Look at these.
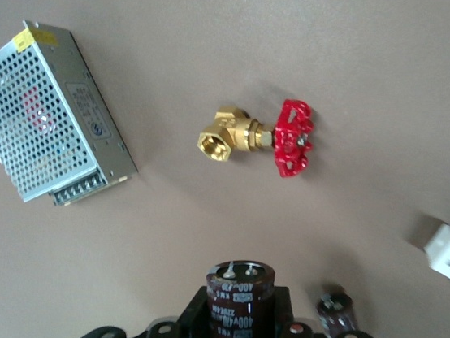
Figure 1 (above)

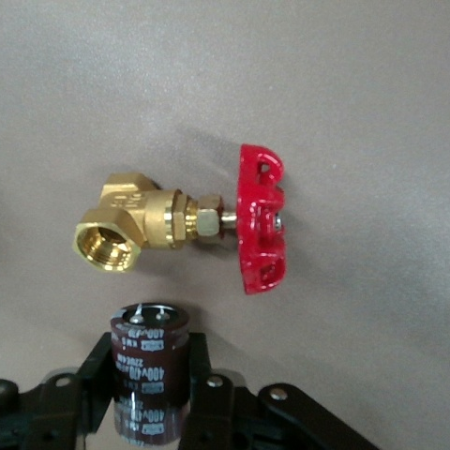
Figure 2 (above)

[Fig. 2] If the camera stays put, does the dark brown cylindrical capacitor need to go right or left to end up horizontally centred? right
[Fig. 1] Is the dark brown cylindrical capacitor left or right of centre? right
